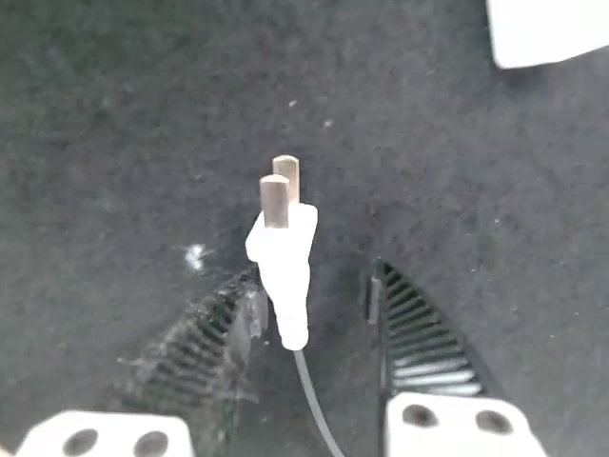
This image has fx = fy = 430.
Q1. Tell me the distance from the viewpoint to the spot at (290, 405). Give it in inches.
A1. Approx. 5 inches.

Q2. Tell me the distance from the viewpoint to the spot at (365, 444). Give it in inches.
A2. Approx. 6 inches.

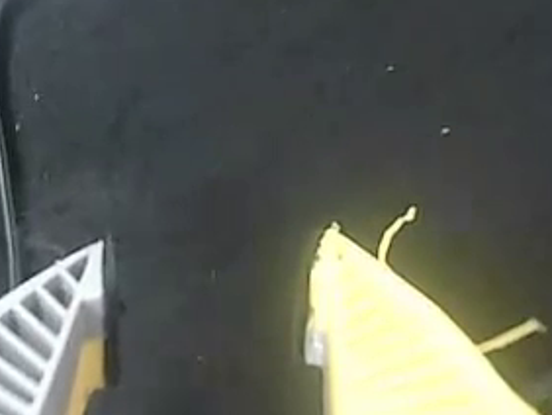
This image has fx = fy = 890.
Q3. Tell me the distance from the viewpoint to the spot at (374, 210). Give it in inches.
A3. Approx. 7 inches.

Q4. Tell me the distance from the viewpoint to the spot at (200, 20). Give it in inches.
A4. Approx. 7 inches.

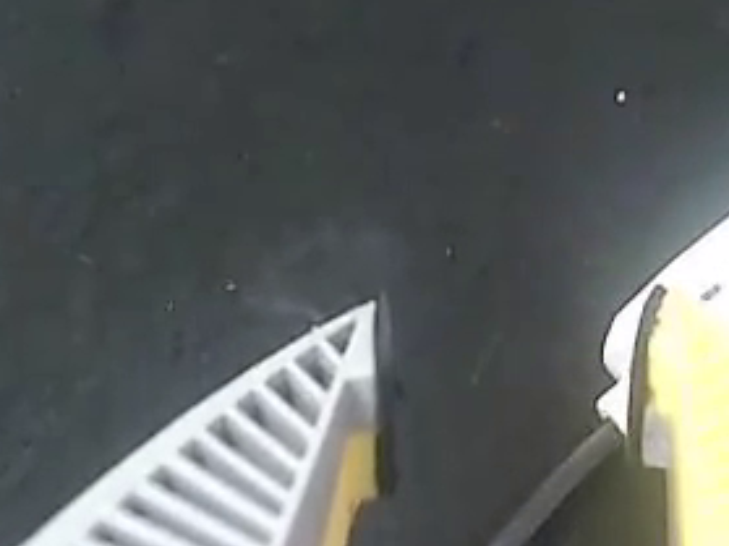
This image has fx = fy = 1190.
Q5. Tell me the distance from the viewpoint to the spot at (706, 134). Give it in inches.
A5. Approx. 9 inches.

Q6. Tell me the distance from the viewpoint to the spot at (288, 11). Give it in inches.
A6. Approx. 10 inches.

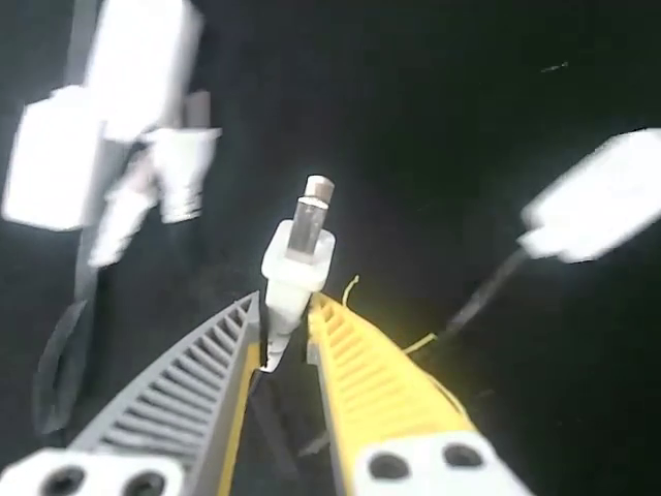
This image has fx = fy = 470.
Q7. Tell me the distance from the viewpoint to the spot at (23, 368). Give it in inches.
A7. Approx. 9 inches.

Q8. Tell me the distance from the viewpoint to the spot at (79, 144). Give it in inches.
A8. Approx. 8 inches.

